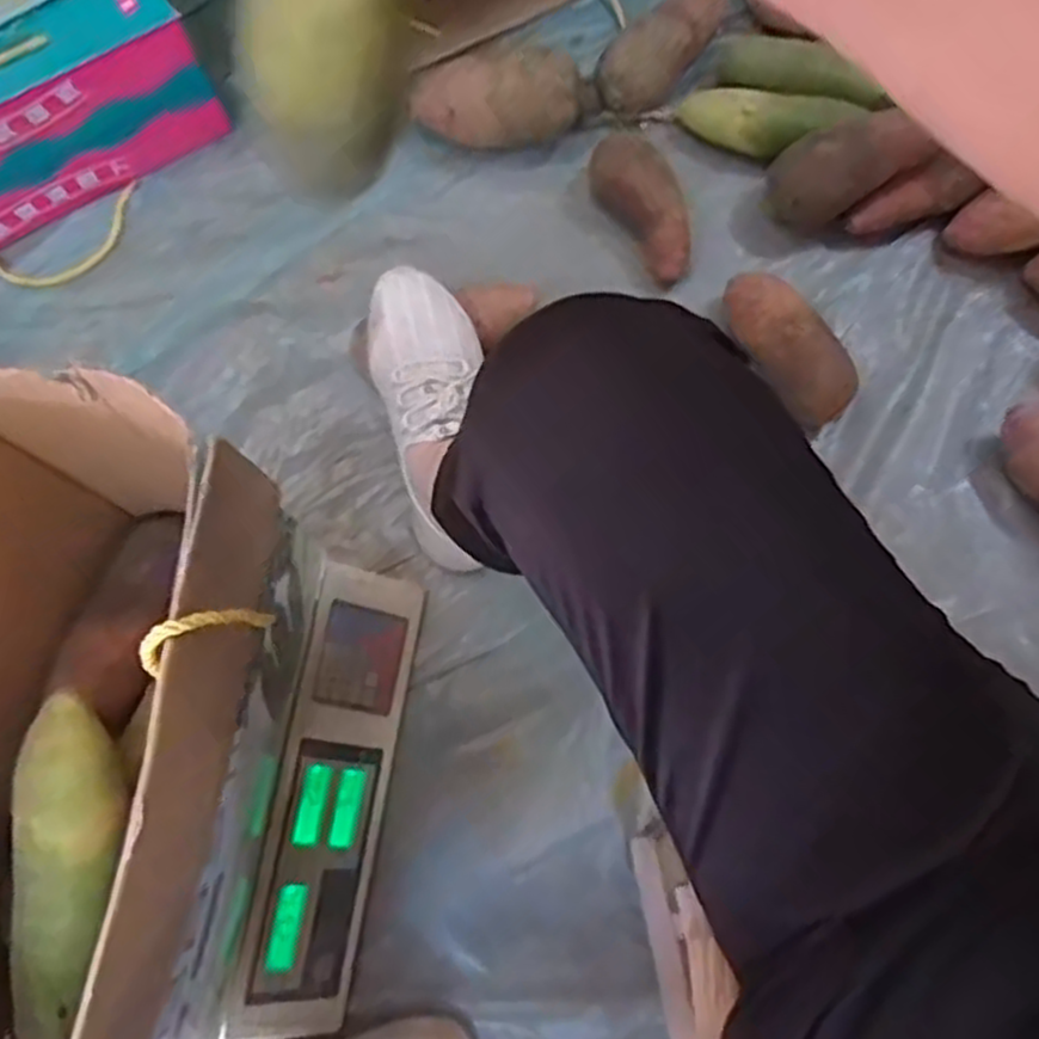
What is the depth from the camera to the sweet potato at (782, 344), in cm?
75.4
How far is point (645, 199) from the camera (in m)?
0.78
